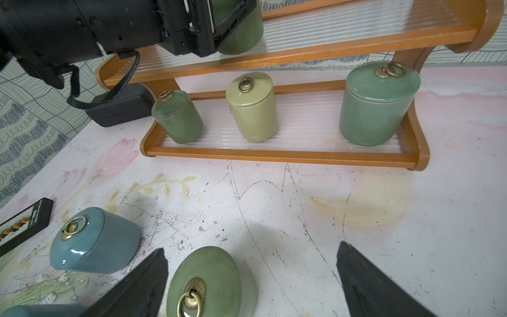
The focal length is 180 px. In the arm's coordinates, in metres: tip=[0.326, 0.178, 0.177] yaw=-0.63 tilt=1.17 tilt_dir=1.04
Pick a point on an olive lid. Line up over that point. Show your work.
Olive lid: at (204, 283)
Where the gripper would land: (281, 288)
Gap right in the picture ≈ -0.061 m
Gap up in the picture ≈ -0.003 m
Picture right, in the arm's axes = (cos(yaw), sin(yaw)) = (cos(-0.63), sin(-0.63)) = (0.808, -0.589)
Picture up, in the arm's axes = (-sin(yaw), cos(yaw)) = (0.589, 0.808)
Move = gap right * picture right + gap up * picture up = -0.061 * (0.808, -0.589) + (-0.003) * (0.589, 0.808) = (-0.051, 0.034) m
Goal = tip + move = (0.326, 0.178) + (-0.051, 0.034) = (0.275, 0.212) m
Distance to move = sqrt((-0.051)^2 + 0.034^2) = 0.061 m
Already lined up (within 0.02 m)? 0.061 >= 0.02, so no
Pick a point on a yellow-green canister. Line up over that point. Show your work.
Yellow-green canister: at (252, 110)
Where the gripper would land: (281, 288)
Gap right in the picture ≈ -0.015 m
Gap up in the picture ≈ 0.202 m
Picture right, in the arm's axes = (cos(yaw), sin(yaw)) = (cos(-0.63), sin(-0.63)) = (0.808, -0.589)
Picture up, in the arm's axes = (-sin(yaw), cos(yaw)) = (0.589, 0.808)
Move = gap right * picture right + gap up * picture up = -0.015 * (0.808, -0.589) + 0.202 * (0.589, 0.808) = (0.107, 0.172) m
Goal = tip + move = (0.326, 0.178) + (0.107, 0.172) = (0.433, 0.350) m
Distance to move = sqrt(0.107^2 + 0.172^2) = 0.203 m
Already lined up (within 0.02 m)? 0.203 >= 0.02, so no
